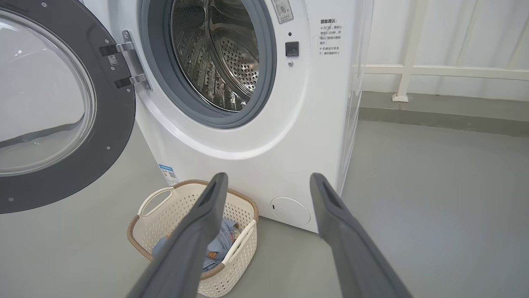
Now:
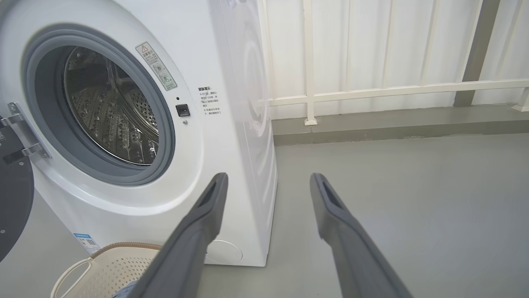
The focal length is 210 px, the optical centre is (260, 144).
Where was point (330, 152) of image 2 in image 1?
[419, 136]
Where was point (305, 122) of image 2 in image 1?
[394, 98]
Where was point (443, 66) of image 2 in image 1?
out of view
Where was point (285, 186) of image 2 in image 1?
[360, 163]
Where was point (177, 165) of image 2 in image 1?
[268, 113]
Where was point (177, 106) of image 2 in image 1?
[287, 44]
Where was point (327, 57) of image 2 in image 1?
[439, 21]
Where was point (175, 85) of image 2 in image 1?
[291, 17]
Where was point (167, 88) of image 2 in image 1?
[281, 21]
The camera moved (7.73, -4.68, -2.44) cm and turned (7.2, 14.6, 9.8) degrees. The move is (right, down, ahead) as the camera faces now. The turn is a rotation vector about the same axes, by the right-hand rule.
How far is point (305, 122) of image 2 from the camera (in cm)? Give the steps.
Match in image 1: (394, 98)
Lens distortion: small
Corrected for the turn = (394, 98) rotated by (-7.2, -14.6, -9.8) degrees = (320, 114)
Disparity in x = 320 - 305 = 15 px
Pixels from centre = 320 - 260 = 60 px
Depth = (focal length * move right - pixels from centre * move ahead) / disparity = (210 * 7.73 - 60 * (-2.44)) / 15 = (1623.3 - (-146.4)) / 15 = 1769.7 / 15 = 118.0 cm
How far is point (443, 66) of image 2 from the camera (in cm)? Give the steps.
Match in image 1: out of view, so can't triangulate
Depth by eye ≈ 100.2 cm
